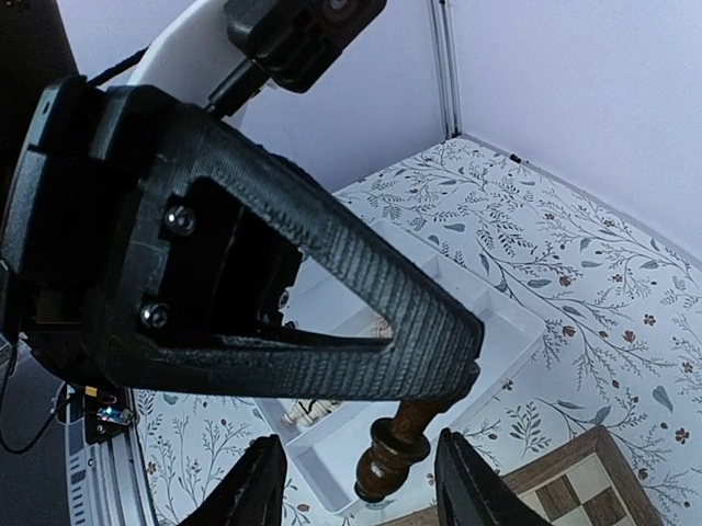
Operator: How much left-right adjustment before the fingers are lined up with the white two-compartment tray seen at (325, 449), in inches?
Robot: Left: 1.0 in
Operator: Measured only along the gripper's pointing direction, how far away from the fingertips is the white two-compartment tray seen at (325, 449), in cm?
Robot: About 15.2 cm
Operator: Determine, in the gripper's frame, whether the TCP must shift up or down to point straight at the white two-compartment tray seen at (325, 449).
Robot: Down
